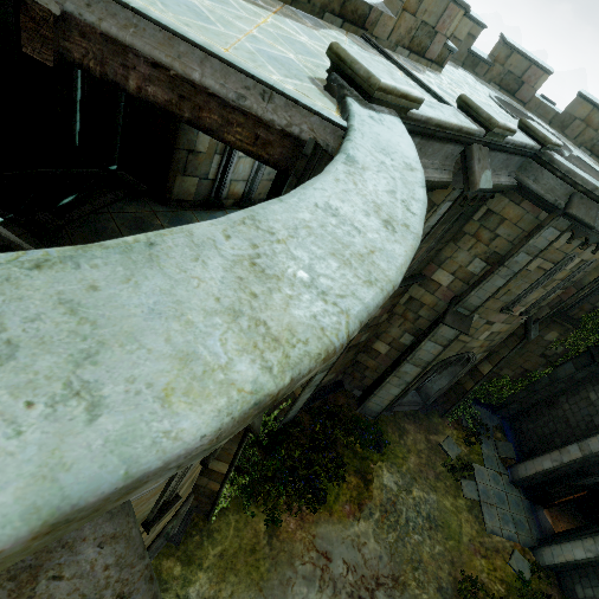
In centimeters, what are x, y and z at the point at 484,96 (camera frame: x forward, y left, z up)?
(1221, -581, 632)

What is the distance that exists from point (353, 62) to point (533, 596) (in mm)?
16540

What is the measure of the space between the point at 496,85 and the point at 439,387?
12844 millimetres

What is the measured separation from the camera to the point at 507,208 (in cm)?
1025

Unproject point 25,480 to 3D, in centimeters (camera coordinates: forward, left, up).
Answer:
(82, 60, -40)

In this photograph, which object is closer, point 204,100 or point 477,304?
point 204,100

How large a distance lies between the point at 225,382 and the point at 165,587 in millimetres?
10631

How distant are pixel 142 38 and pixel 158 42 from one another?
0.40 ft

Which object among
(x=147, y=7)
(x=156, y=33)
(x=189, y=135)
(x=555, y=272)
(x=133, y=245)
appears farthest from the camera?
(x=555, y=272)

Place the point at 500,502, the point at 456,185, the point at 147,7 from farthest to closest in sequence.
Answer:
the point at 500,502 > the point at 456,185 > the point at 147,7

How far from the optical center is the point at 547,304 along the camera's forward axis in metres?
13.3

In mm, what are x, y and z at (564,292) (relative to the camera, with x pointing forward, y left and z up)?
(12918, -9044, 190)

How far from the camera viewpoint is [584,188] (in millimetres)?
9171

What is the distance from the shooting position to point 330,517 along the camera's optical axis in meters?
11.6

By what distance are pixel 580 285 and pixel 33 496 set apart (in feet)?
50.5

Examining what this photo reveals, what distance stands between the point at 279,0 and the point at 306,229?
6942 millimetres

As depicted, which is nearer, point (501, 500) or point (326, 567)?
point (326, 567)

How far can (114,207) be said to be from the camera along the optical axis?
825cm

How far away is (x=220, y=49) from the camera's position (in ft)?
12.5

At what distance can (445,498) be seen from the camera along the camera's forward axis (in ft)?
46.2

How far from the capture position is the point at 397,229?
8.32ft

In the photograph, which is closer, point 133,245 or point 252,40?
point 133,245

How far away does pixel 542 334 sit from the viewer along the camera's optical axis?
15.9 metres
